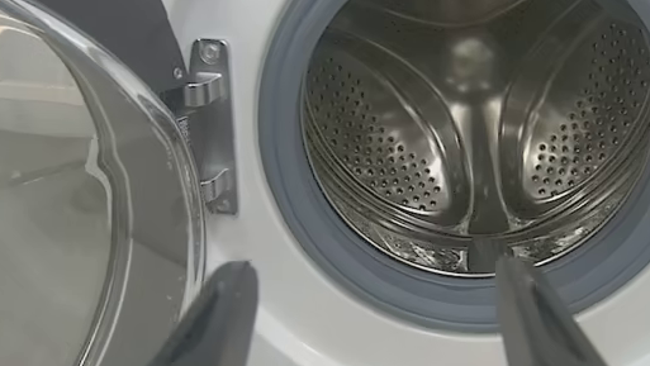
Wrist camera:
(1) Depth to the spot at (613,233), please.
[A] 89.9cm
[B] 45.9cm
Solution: [B]
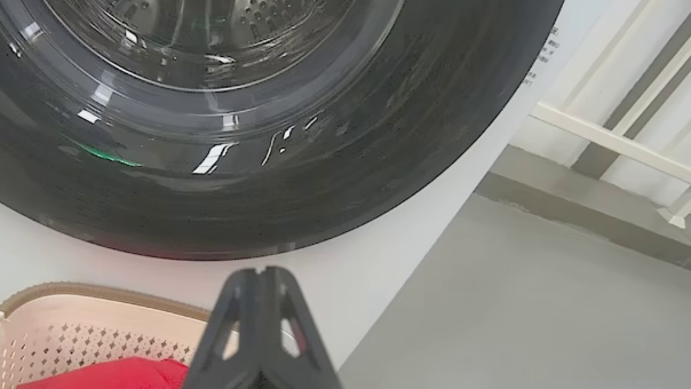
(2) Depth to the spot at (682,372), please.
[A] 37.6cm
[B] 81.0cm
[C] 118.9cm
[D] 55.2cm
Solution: [C]
